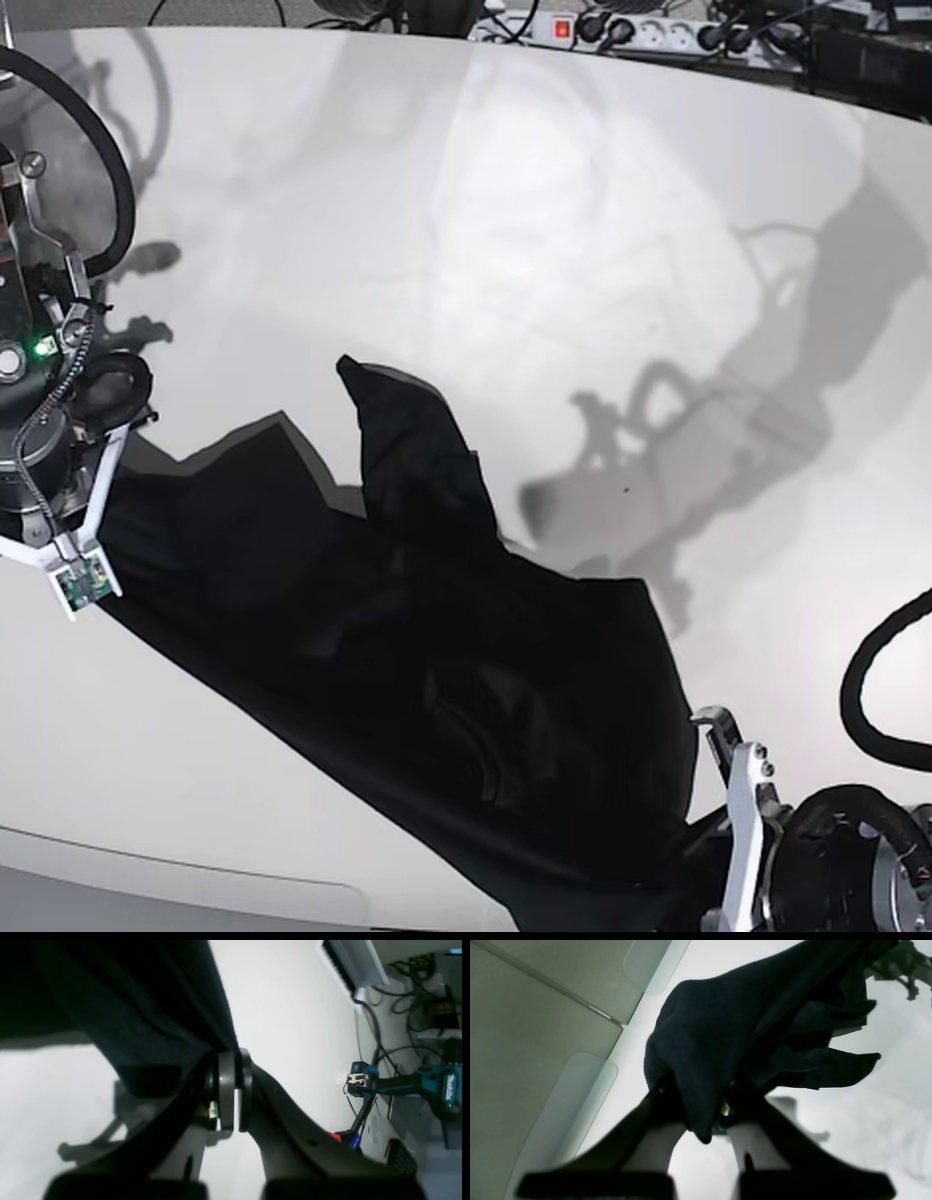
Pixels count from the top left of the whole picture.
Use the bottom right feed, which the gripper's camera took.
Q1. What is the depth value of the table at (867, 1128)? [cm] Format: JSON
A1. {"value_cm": 34.9}

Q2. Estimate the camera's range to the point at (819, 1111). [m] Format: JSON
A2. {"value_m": 0.380}

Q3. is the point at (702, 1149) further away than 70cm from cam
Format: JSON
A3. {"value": false}

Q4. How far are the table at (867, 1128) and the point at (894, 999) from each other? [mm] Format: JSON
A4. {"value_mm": 247}

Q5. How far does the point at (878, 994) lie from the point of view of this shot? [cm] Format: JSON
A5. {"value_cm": 37.3}

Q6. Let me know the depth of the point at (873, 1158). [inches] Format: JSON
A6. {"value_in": 13.2}

